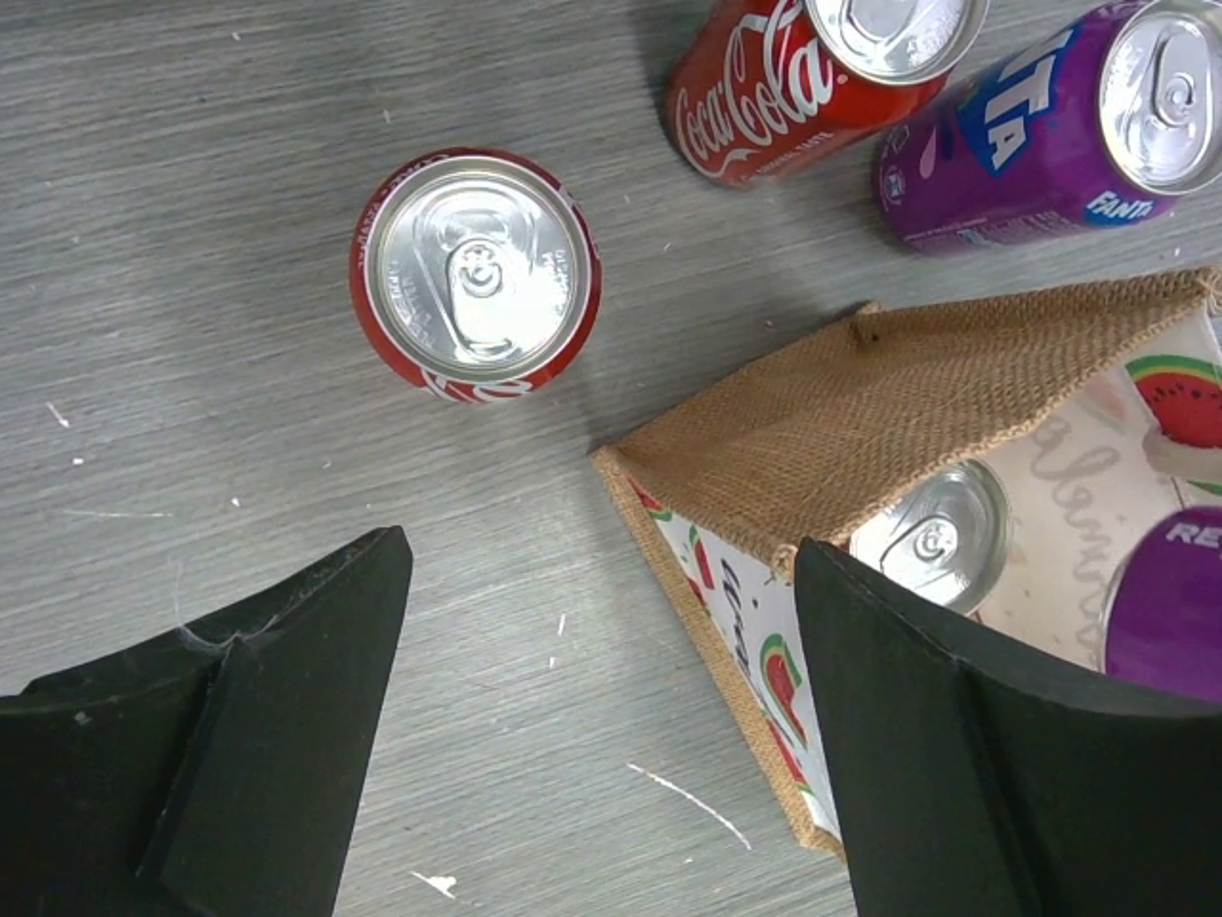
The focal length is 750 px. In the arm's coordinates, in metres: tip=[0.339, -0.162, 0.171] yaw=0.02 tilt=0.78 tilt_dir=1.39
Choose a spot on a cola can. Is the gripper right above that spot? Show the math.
Cola can: at (472, 262)
Spot straight below the gripper: (527, 454)
Gap right in the picture ~ -0.024 m
Gap up in the picture ~ 0.060 m
Picture right, in the arm's axes = (cos(yaw), sin(yaw)) = (cos(0.02), sin(0.02)) = (1.000, 0.020)
Picture up, in the arm's axes = (-sin(yaw), cos(yaw)) = (-0.020, 1.000)
Move = gap right * picture right + gap up * picture up = -0.024 * (1.000, 0.020) + 0.060 * (-0.020, 1.000) = (-0.025, 0.060) m
New position = tip + move = (0.339, -0.162) + (-0.025, 0.060) = (0.314, -0.102) m
Length of the move = sqrt((-0.025)**2 + 0.060**2) = 0.065 m
Lined up (within 0.02 m)? 0.065 >= 0.02, so no
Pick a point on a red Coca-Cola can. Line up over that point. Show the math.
Red Coca-Cola can: at (783, 81)
Spot straight below the gripper: (527, 454)
Gap right in the picture ~ 0.060 m
Gap up in the picture ~ 0.114 m
Picture right, in the arm's axes = (cos(yaw), sin(yaw)) = (cos(0.02), sin(0.02)) = (1.000, 0.020)
Picture up, in the arm's axes = (-sin(yaw), cos(yaw)) = (-0.020, 1.000)
Move = gap right * picture right + gap up * picture up = 0.060 * (1.000, 0.020) + 0.114 * (-0.020, 1.000) = (0.058, 0.115) m
New position = tip + move = (0.339, -0.162) + (0.058, 0.115) = (0.397, -0.047) m
Length of the move = sqrt(0.058**2 + 0.115**2) = 0.129 m
Lined up to begin with (within 0.02 m)? 0.129 >= 0.02, so no
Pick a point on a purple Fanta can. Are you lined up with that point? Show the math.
Purple Fanta can: at (1079, 134)
Spot straight below the gripper: (527, 454)
Gap right in the picture ~ 0.147 m
Gap up in the picture ~ 0.103 m
Picture right, in the arm's axes = (cos(yaw), sin(yaw)) = (cos(0.02), sin(0.02)) = (1.000, 0.020)
Picture up, in the arm's axes = (-sin(yaw), cos(yaw)) = (-0.020, 1.000)
Move = gap right * picture right + gap up * picture up = 0.147 * (1.000, 0.020) + 0.103 * (-0.020, 1.000) = (0.145, 0.106) m
New position = tip + move = (0.339, -0.162) + (0.145, 0.106) = (0.484, -0.056) m
Length of the move = sqrt(0.145**2 + 0.106**2) = 0.180 m
Lined up (within 0.02 m)? 0.180 >= 0.02, so no
